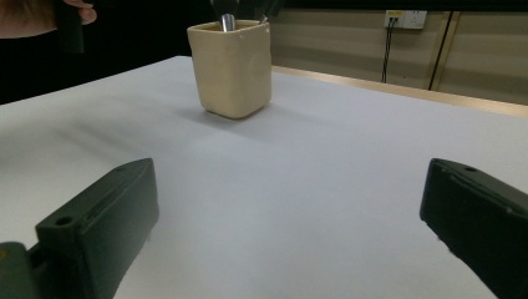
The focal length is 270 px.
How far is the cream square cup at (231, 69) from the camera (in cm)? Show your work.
True size: about 10.1 cm
Edges: (228, 32), (236, 118)
Size in pixels = sqrt((236 - 228)^2 + (118 - 32)^2) = 86 px
Depth = focal length * true size / size in pixels = 270 * 10.1 / 86 = 31.7 cm
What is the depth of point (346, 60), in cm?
148.3
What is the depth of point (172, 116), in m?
0.375
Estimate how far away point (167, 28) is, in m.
0.940
